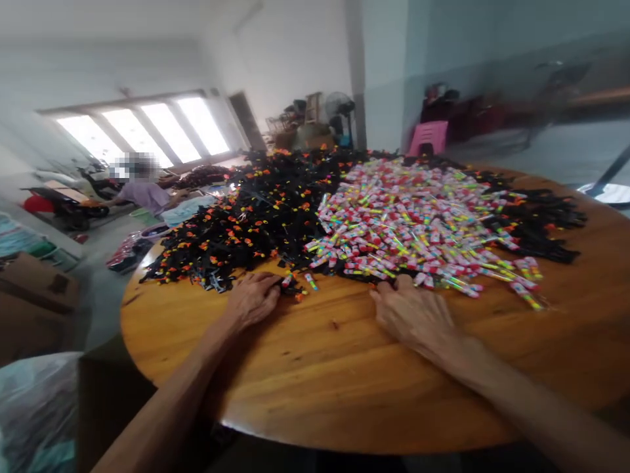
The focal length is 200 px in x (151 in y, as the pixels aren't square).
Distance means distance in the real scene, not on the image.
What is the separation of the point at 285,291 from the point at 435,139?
3239mm

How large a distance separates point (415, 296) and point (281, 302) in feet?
0.783

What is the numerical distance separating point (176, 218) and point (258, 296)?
4.885 ft

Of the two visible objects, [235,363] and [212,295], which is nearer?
[235,363]

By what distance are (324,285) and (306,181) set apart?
12.18 inches

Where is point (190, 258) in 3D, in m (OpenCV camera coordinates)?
(-0.338, 0.079, 0.530)

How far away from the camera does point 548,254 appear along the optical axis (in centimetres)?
38.9

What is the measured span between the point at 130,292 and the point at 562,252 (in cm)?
94.3

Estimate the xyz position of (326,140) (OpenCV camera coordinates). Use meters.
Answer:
(0.231, -2.704, 4.383)

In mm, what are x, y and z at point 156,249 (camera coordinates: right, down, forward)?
(-565, 61, 693)

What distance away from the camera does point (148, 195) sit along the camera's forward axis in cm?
182.1

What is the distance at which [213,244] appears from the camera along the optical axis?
51.6 cm

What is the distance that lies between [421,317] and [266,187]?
0.429m

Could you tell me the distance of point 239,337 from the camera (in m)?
0.304

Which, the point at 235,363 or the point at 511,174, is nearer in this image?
the point at 235,363

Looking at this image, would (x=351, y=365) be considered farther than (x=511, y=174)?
No

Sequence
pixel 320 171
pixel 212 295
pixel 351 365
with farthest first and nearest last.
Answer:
pixel 320 171 → pixel 212 295 → pixel 351 365

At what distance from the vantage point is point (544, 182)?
58.9cm

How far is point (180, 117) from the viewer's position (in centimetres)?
597.6

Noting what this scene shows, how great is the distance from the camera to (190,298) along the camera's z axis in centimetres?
44.1

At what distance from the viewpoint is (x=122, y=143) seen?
5.570m

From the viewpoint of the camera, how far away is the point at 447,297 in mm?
345

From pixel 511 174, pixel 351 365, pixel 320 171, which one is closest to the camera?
pixel 351 365
